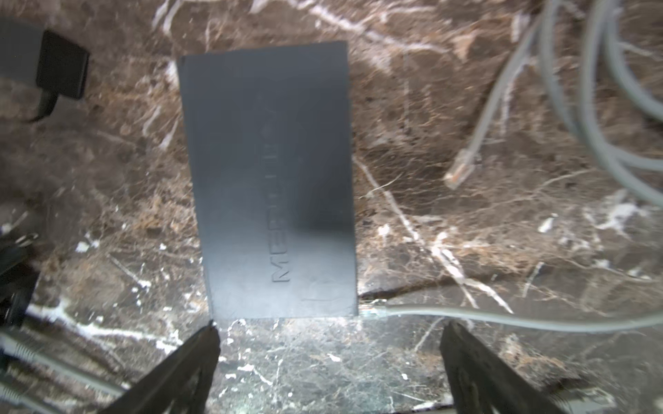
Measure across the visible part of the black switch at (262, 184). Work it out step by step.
Physical size ≈ 10.1 cm
Opposite edges: (192, 189), (352, 178)
Size in the image = √((352 − 192)² + (189 − 178)²) = 160 px
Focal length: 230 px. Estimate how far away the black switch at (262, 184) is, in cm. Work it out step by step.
Depth = focal length × physical size ÷ size in the image = 230 × 10.1 ÷ 160 = 14.5 cm
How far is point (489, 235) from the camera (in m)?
0.17
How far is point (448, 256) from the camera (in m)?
0.17
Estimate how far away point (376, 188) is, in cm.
16.6
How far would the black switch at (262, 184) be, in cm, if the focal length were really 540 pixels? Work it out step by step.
Depth = focal length × physical size ÷ size in the image = 540 × 10.1 ÷ 160 = 34.1 cm
